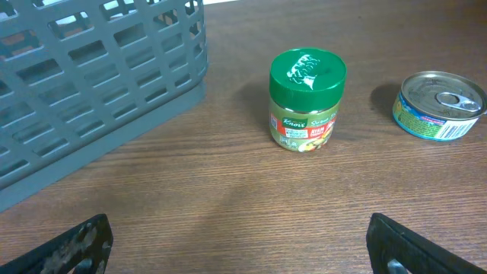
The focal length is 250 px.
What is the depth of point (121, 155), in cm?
28.5
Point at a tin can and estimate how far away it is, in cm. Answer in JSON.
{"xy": [440, 105], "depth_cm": 24.6}
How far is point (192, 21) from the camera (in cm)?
24.6
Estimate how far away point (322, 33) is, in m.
0.417
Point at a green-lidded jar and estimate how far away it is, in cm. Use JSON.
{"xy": [308, 69], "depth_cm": 21.8}
